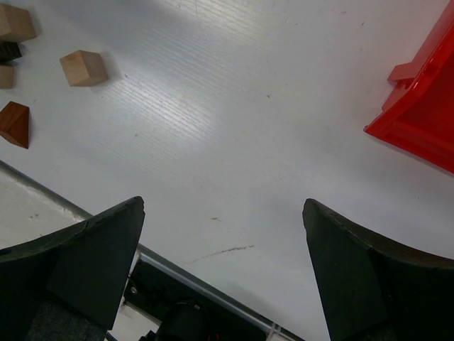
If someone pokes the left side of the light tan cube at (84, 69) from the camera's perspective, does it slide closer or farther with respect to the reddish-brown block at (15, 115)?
farther
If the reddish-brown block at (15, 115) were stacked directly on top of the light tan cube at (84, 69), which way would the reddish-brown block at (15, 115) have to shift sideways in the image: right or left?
right
